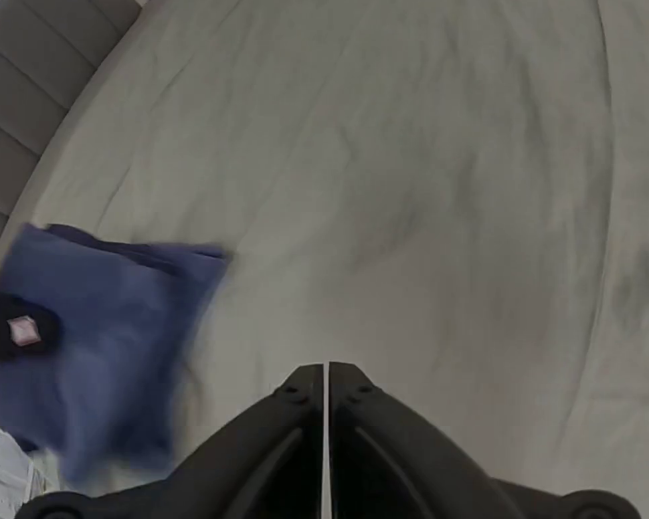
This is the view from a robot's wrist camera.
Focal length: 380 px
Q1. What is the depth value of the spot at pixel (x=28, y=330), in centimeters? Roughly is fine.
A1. 24

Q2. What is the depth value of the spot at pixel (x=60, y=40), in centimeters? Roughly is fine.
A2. 73

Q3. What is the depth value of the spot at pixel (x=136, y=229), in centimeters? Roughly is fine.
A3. 35

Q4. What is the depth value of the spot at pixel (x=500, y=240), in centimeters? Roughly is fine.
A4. 19

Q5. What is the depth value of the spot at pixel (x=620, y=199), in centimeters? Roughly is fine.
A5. 16

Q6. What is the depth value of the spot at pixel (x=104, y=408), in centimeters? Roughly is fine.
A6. 24

